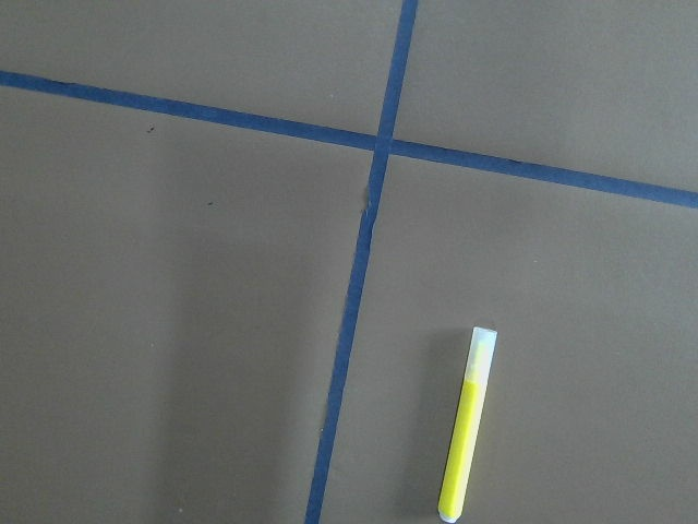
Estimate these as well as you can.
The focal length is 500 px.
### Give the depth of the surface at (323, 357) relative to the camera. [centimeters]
about 35.1 centimeters

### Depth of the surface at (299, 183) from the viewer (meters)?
about 0.346 meters

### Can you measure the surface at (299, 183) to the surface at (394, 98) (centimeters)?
about 8.6 centimeters

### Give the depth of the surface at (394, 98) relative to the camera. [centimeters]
about 34.0 centimeters

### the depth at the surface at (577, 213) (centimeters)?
about 33.8 centimeters

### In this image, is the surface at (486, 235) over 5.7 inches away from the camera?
yep

